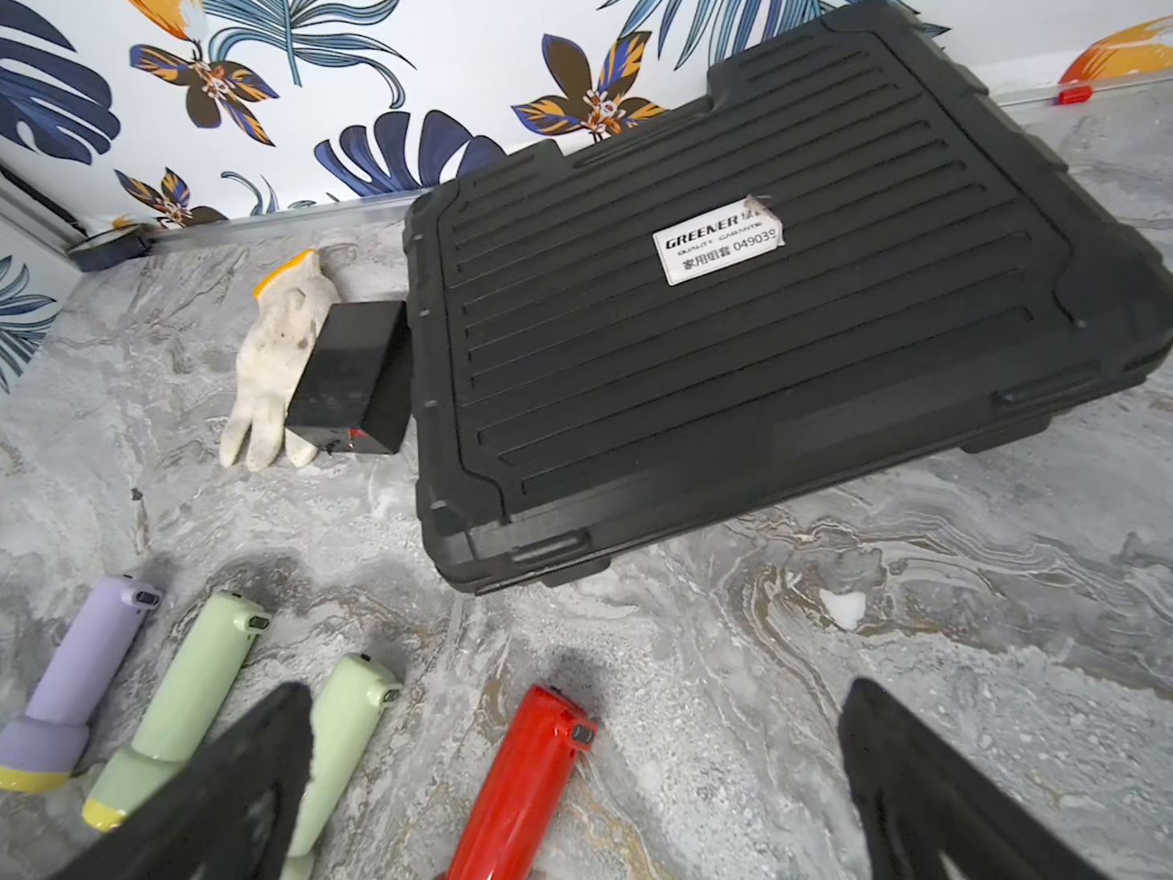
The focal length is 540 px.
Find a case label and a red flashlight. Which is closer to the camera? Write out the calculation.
Case label: pixel (735, 233), depth ≈ 30.1 cm
Red flashlight: pixel (553, 732), depth ≈ 25.9 cm
Depths: 25.9 < 30.1
Closer: red flashlight
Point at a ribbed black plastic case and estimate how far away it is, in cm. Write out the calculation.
Position in the image: (628, 407)
Opposite edges: (412, 386), (1069, 179)
Apparent size = sqrt((1069 - 412)^2 + (386 - 179)^2) = 689 px
True size ≈ 35.1 cm
Distance from the camera = focal length * true size / apparent size = 540 * 35.1 / 689 = 27.5 cm
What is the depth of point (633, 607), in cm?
30.5
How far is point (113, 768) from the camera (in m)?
0.307
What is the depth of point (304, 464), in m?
0.418
